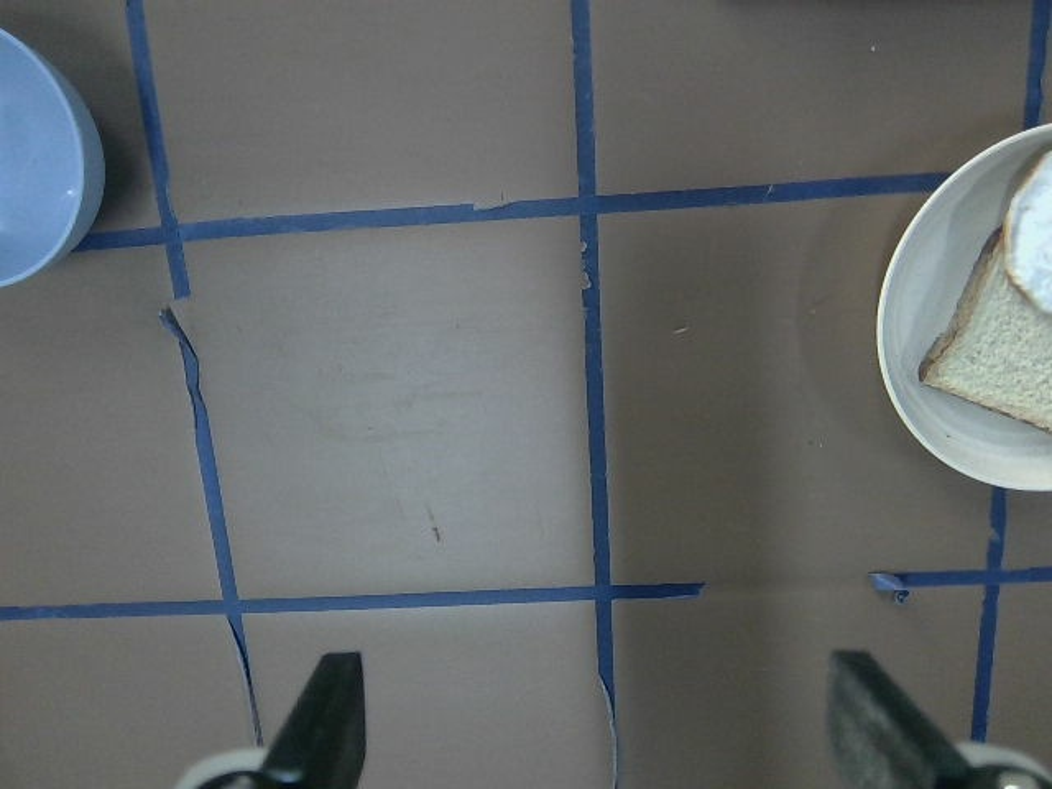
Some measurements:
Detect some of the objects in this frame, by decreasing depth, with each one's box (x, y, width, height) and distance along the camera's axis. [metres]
1. light blue bowl: [0, 30, 105, 256]; 0.435 m
2. white bowl: [876, 125, 176, 365]; 0.426 m
3. bread slice: [919, 230, 133, 202]; 0.419 m

